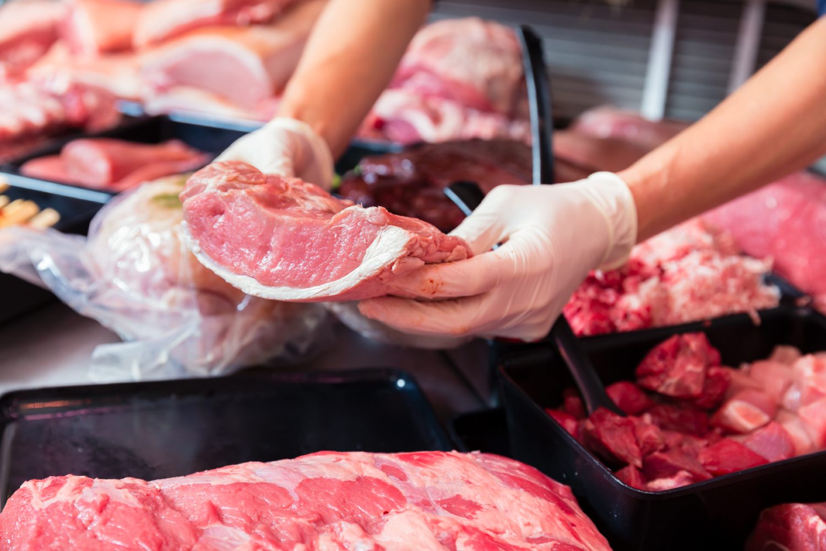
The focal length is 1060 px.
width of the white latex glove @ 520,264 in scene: 94 mm
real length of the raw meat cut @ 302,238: 165 mm
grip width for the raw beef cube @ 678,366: 44 mm
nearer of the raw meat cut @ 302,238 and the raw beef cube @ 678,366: the raw meat cut
